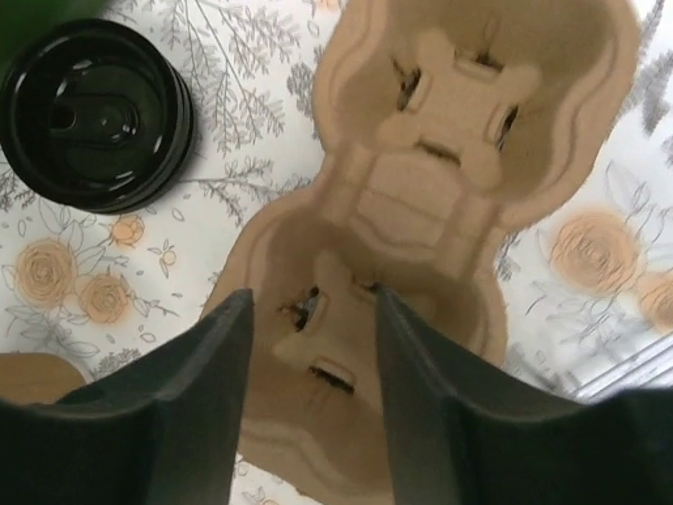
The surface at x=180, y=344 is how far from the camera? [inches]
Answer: Its depth is about 3.9 inches.
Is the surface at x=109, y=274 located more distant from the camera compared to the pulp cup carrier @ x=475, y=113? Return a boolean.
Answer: true
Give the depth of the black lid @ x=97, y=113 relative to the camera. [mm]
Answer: Depth: 251 millimetres.
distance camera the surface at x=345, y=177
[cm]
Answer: Its depth is about 19.2 centimetres.
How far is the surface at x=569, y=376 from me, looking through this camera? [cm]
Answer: About 24.2 centimetres.
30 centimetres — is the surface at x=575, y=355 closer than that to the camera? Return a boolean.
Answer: true
